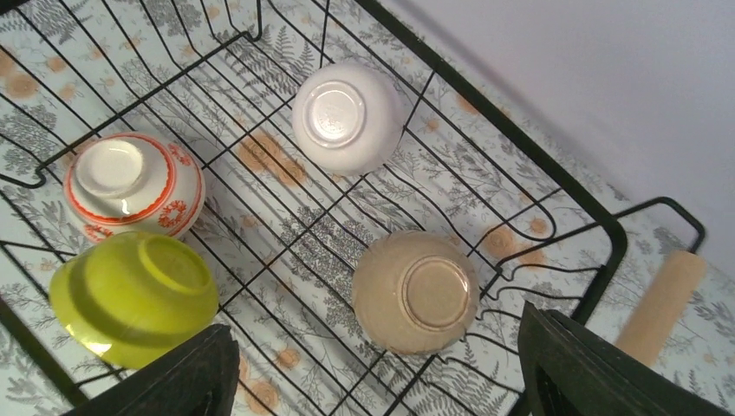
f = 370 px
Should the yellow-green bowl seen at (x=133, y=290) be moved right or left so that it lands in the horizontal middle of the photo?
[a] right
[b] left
a
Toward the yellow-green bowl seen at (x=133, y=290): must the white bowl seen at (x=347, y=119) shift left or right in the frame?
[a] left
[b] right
a
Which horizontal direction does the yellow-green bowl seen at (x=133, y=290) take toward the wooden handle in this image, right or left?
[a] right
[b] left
a
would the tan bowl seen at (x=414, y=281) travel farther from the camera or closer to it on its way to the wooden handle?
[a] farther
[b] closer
b
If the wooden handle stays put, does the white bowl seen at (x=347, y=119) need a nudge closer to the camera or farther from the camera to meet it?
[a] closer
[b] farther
a
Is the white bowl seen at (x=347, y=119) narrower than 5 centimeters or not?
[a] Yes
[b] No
b
